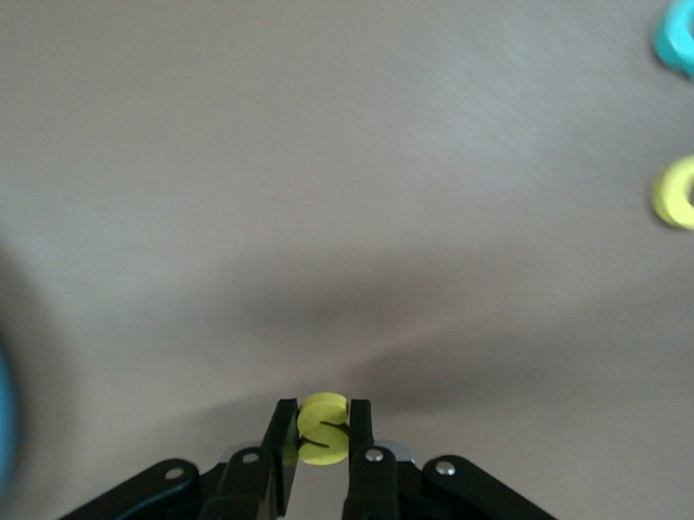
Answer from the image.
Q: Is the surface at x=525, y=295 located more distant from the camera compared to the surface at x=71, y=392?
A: No.
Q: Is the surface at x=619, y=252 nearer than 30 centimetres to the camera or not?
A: Yes.
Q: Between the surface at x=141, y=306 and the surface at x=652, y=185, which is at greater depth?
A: The surface at x=141, y=306.
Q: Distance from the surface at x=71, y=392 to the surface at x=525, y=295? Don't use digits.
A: Twenty-one centimetres.
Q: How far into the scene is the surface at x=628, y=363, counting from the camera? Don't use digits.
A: Seventeen centimetres.
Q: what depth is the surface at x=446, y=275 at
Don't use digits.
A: Seventeen centimetres.
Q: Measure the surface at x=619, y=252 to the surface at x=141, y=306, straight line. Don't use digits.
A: Twenty centimetres.
